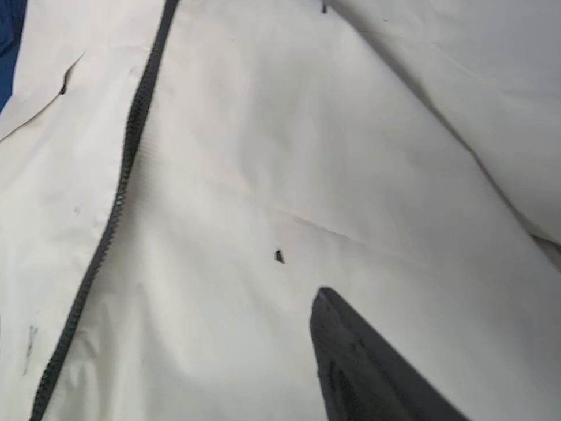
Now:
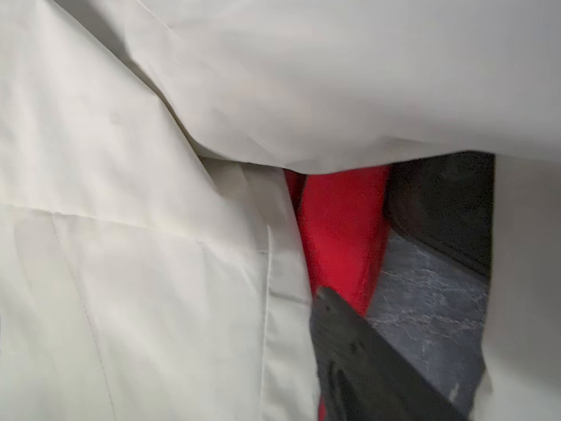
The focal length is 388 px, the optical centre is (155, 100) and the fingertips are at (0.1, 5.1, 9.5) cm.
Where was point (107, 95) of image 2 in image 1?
[409, 136]
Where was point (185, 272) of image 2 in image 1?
[485, 332]
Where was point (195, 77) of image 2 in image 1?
[540, 150]
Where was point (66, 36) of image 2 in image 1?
[371, 68]
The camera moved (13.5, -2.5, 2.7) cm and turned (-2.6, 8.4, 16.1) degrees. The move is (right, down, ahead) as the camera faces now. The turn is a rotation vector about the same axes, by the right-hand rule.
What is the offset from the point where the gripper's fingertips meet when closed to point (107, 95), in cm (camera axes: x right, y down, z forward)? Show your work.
Same point in image 1: (409, 136)
Lens distortion: small
Corrected for the turn = (409, 136) rotated by (2.6, -8.4, -16.1) degrees = (333, 58)
Parallax in x = 333 - 107 = 226 px
Pixels from centre = 333 - 155 = 178 px
Depth = (focal length * move right - pixels from centre * move ahead) / parallax = (388 * 13.5 - 178 * 2.7) / 226 = (5238 - 480.6) / 226 = 4757.4 / 226 = 21.1 cm
Right of the camera = (x - centre x) * depth / focal length = (107 - 155) * 21.1 / 388 = -2.6 cm
Down from the camera = (y - centre y) * depth / focal length = (95 - 100) * 21.1 / 388 = -0.3 cm
Offset = (right, down, depth) - fingertips = (-2.6, -0.3, 21.1) - (0.1, 5.1, 9.5) = (-2.7, -5.4, 11.6) cm
Would the fingertips close on that exact spot? no
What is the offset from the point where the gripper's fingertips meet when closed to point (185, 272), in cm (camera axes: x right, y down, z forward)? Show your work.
Same point in image 1: (485, 332)
Lens distortion: small
Corrected for the turn = (485, 332) rotated by (2.6, -8.4, -16.1) degrees = (433, 206)
Parallax in x = 433 - 185 = 248 px
Pixels from centre = 433 - 155 = 278 px
Depth = (focal length * move right - pixels from centre * move ahead) / parallax = (388 * 13.5 - 278 * 2.7) / 248 = (5238 - 750.6) / 248 = 4487.4 / 248 = 18.1 cm
Right of the camera: about 1.4 cm
Down from the camera: about 7.5 cm
Offset = (right, down, depth) - fingertips = (1.4, 7.5, 18.1) - (0.1, 5.1, 9.5) = (1.3, 2.4, 8.6) cm
Would the fingertips close on that exact spot? no
